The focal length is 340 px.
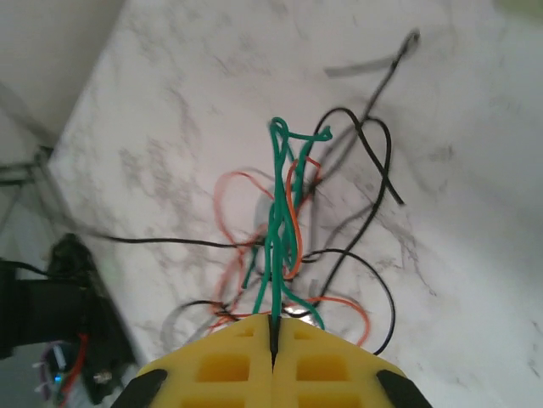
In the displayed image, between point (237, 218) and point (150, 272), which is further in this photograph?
point (150, 272)

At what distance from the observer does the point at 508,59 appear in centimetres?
17.6

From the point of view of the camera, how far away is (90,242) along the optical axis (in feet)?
1.287

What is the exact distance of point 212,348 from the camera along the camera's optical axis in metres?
0.072

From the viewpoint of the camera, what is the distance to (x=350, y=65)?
231mm

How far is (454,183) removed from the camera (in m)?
0.181

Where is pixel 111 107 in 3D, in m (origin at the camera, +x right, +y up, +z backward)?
(-0.202, 0.125, -0.420)

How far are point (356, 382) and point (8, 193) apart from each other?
66.7 centimetres

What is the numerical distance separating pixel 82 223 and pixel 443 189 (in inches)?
15.77

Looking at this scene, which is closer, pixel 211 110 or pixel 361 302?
pixel 361 302

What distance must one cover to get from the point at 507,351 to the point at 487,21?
174mm

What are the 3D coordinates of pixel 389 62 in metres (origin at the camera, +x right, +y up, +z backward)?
(0.076, 0.093, -0.215)

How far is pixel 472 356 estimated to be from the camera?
16.3cm

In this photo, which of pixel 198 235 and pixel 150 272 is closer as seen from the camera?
pixel 198 235

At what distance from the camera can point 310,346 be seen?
73 mm

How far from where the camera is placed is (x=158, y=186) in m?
0.335

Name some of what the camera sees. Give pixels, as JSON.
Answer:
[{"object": "green cable", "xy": [277, 213]}]
